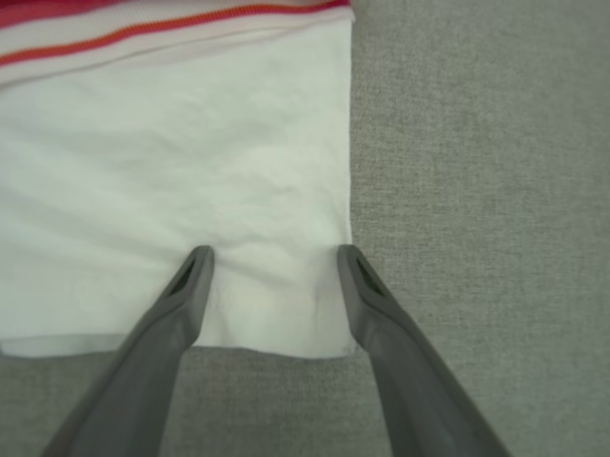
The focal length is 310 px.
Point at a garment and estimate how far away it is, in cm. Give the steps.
Position in the image: (47, 191)
Edges: (102, 60), (105, 349)
Apparent span = √((105 - 102)² + (349 - 60)²) = 289 px
Physical span ≈ 8.5 cm
Distance from the camera = focal length × physical span / apparent span = 310 × 8.5 / 289 = 9.1 cm
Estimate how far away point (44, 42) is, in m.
0.087
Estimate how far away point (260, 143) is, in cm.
10.0
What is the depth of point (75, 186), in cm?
8.9
